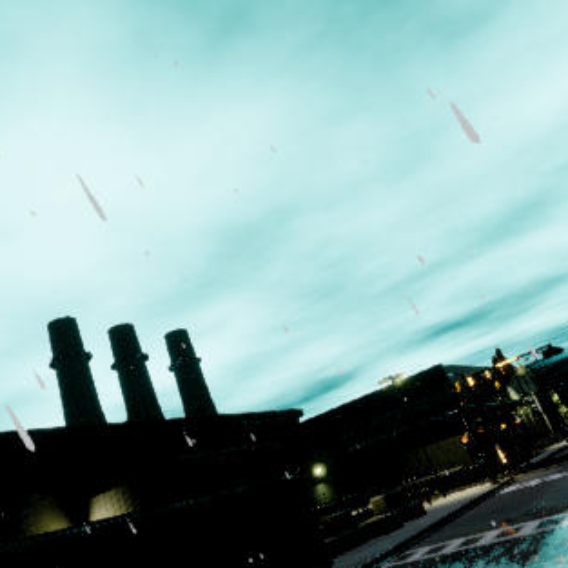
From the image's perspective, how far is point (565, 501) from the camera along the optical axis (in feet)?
86.6

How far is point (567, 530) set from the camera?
64.2ft

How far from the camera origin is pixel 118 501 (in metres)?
28.6

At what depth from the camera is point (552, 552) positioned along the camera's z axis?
55.7 ft

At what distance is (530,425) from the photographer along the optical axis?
8037 cm
